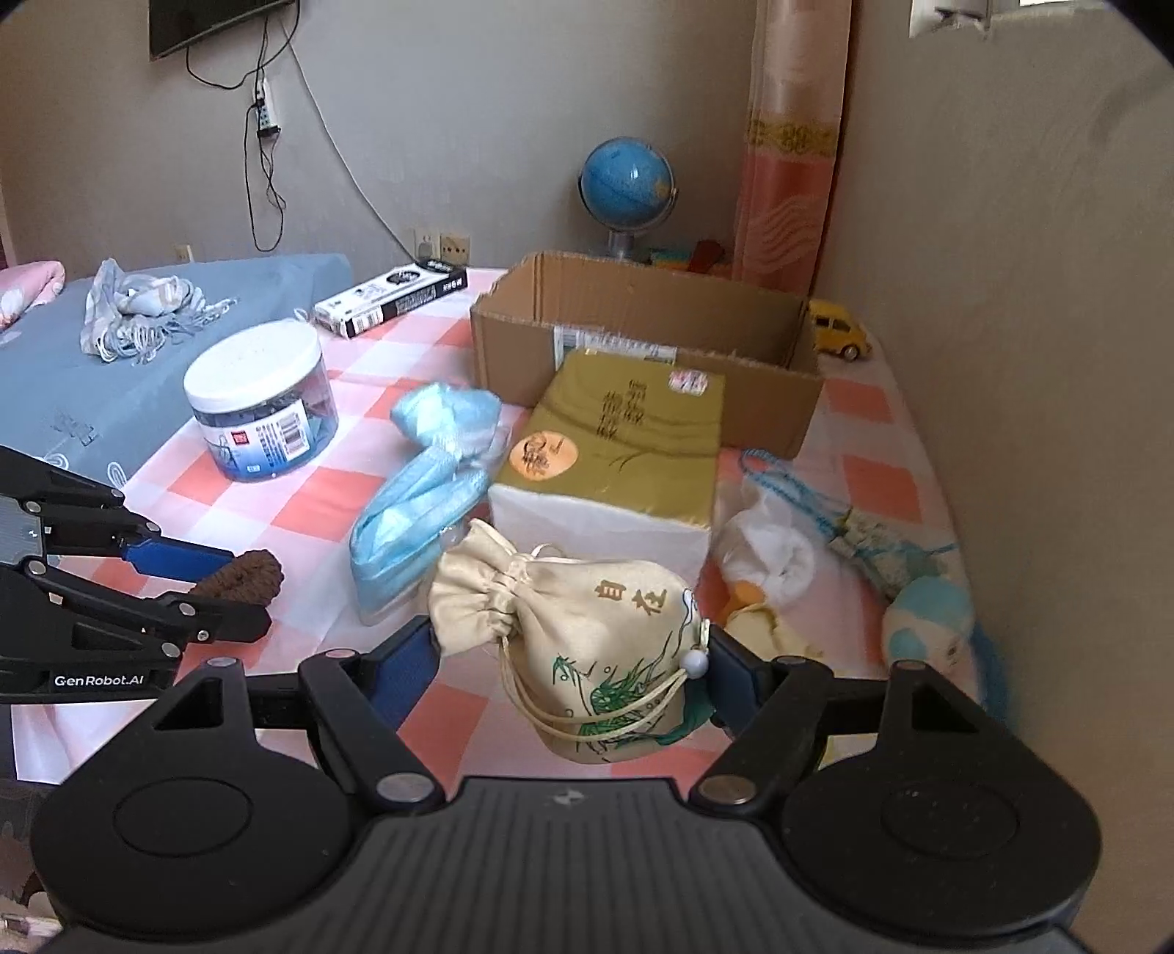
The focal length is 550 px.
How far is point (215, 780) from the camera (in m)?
0.050
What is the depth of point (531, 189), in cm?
121.3
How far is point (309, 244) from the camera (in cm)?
142.4
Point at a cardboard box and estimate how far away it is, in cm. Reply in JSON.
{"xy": [752, 336], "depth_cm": 41.4}
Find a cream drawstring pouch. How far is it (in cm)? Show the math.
Location: (601, 647)
Edges: (432, 617), (703, 684)
Apparent size = √((703 − 432)² + (684 − 617)²) = 279 px
Actual size ≈ 6.8 cm
Depth = focal length × actual size ÷ apparent size = 550 × 6.8 ÷ 279 = 13.4 cm
